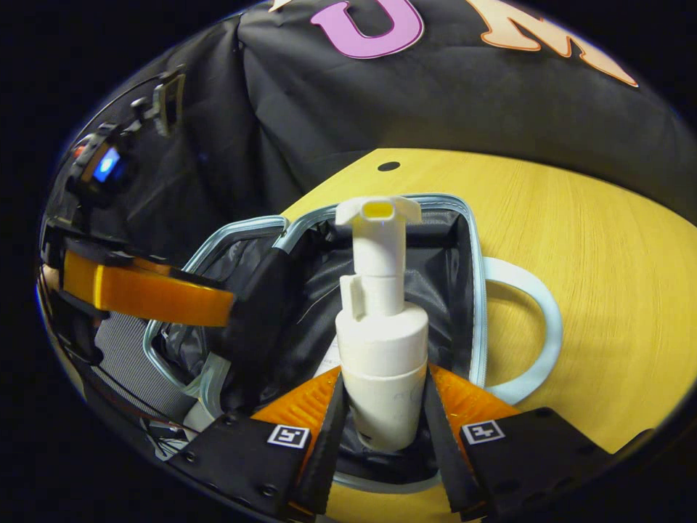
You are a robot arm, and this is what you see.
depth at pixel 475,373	112 mm
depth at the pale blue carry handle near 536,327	185 mm
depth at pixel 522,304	209 mm
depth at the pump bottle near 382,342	85 mm
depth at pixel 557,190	303 mm
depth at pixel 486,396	76 mm
